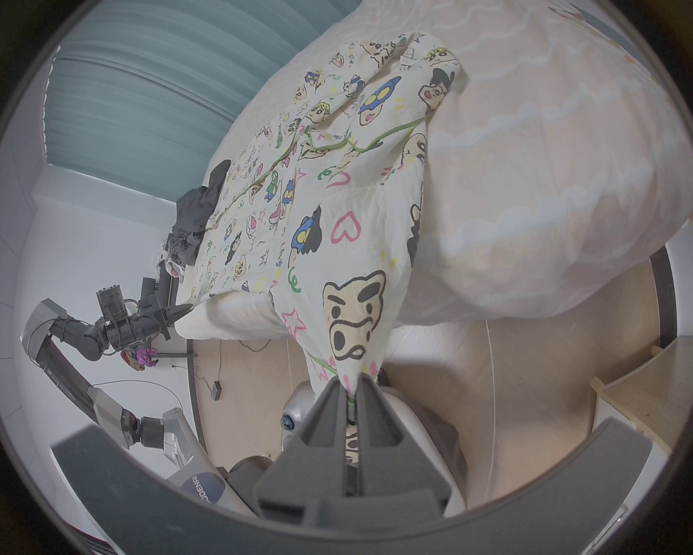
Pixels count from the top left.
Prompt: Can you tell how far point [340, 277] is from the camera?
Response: Around 0.099 meters.

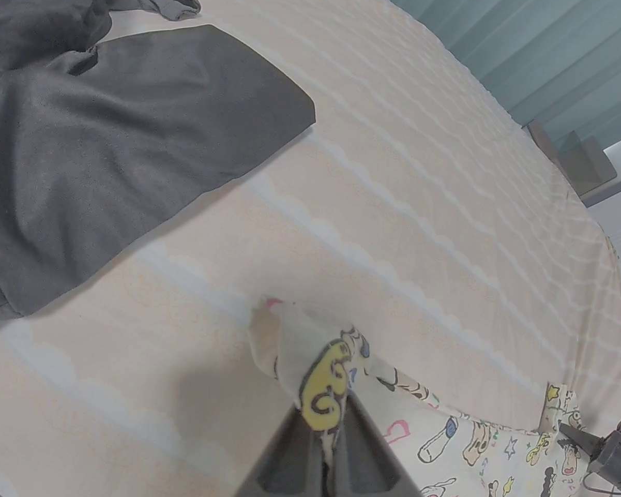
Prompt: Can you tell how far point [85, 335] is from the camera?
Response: Around 0.104 meters.

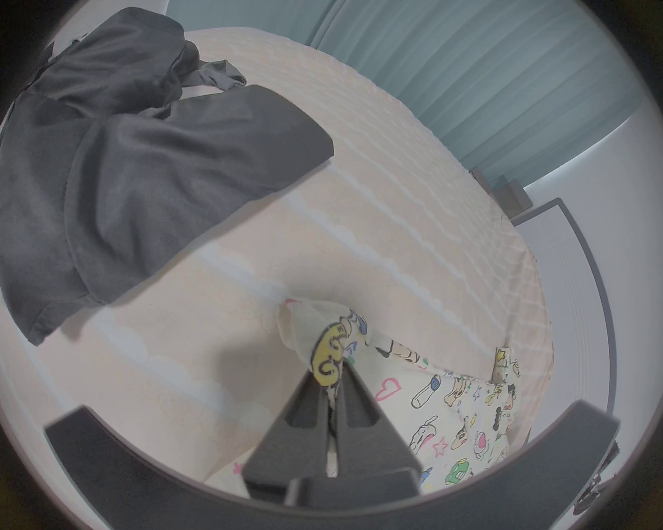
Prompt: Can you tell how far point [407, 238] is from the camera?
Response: Around 0.209 meters.

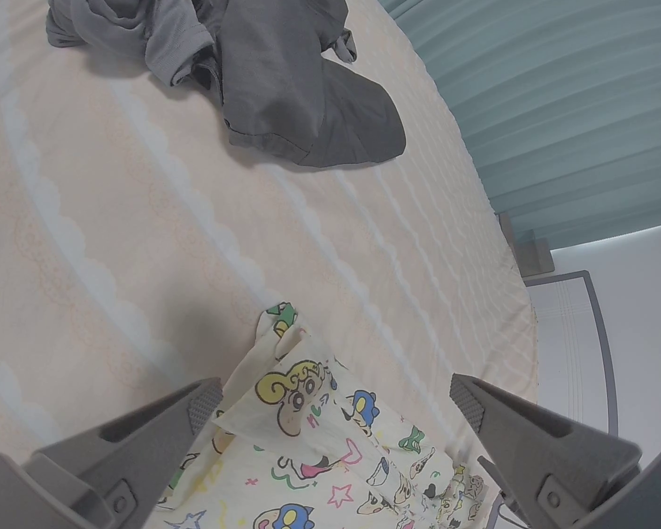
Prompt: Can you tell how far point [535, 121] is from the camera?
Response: Around 0.936 meters.

